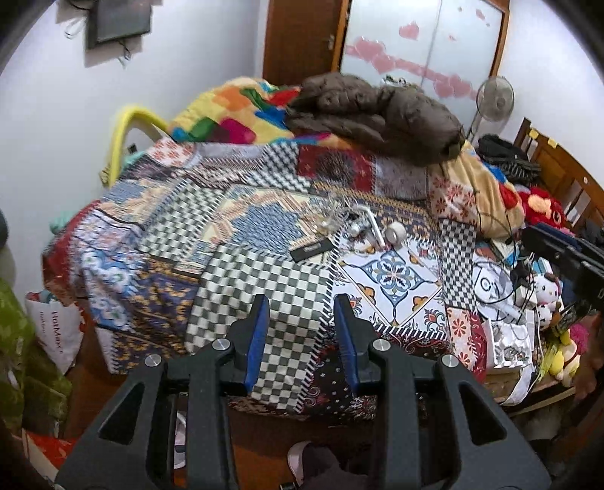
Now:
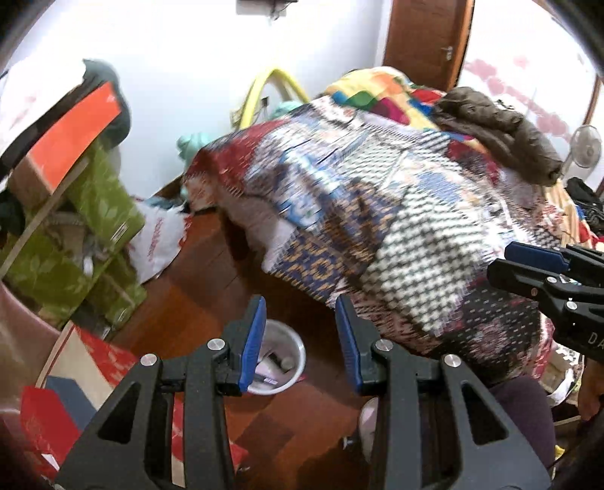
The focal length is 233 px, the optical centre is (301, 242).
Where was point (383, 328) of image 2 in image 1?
[240, 408]
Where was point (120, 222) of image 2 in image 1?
[17, 336]
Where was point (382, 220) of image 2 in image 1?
[179, 309]
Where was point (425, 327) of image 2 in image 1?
[279, 406]
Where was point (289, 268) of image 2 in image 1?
[128, 366]
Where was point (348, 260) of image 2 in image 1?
[171, 350]
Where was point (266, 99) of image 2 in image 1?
[134, 146]
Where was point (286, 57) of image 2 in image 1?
[147, 94]
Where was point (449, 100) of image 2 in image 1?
[303, 97]
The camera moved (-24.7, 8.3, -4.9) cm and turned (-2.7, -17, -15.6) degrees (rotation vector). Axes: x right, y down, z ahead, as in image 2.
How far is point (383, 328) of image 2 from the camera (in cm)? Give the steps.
Match in image 1: (240, 408)
Lens distortion: too large to triangulate
Depth by eye ~ 42.4 cm
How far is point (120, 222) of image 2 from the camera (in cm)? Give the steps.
Match in image 1: (17, 336)
Lens distortion: too large to triangulate
Depth by eye ~ 45.1 cm
